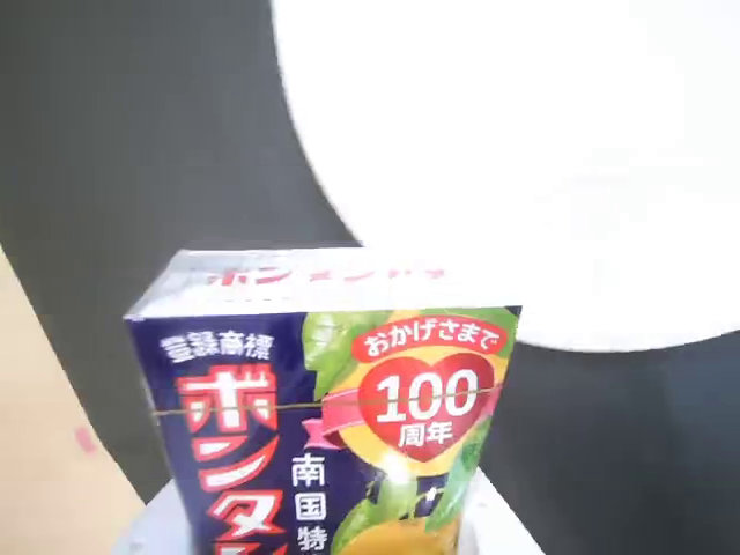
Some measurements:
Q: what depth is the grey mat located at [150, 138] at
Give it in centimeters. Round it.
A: 17 centimeters
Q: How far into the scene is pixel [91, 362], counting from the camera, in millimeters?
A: 191 millimeters
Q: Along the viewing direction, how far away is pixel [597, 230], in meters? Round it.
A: 0.17 meters
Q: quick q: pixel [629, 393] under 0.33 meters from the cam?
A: yes
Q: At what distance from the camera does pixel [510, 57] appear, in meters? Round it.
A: 0.15 meters
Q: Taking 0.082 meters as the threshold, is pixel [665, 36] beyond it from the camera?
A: yes
